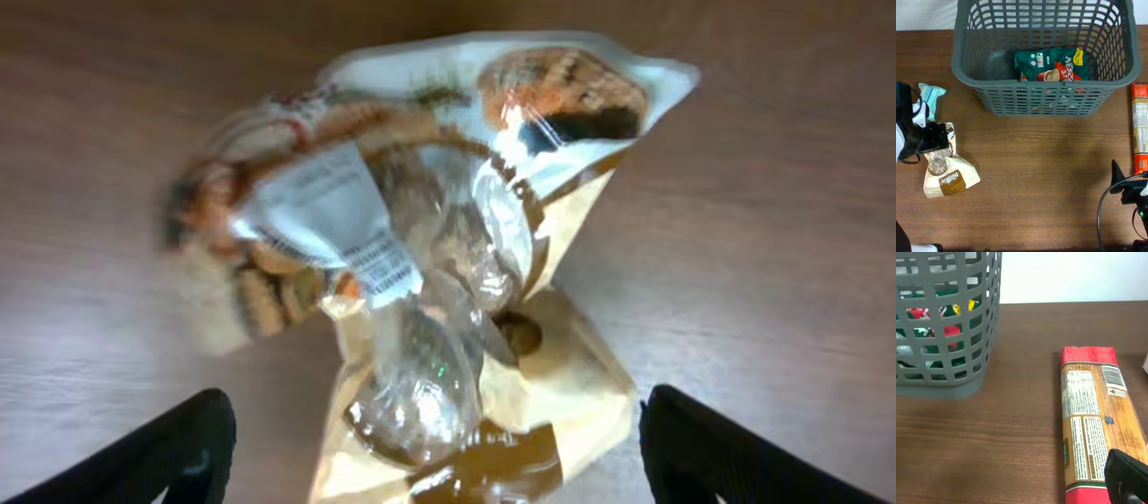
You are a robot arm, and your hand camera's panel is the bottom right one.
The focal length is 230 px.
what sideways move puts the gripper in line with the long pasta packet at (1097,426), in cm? I'd say 11 cm to the right.
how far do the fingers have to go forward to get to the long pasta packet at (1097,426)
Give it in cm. Around 13 cm forward.
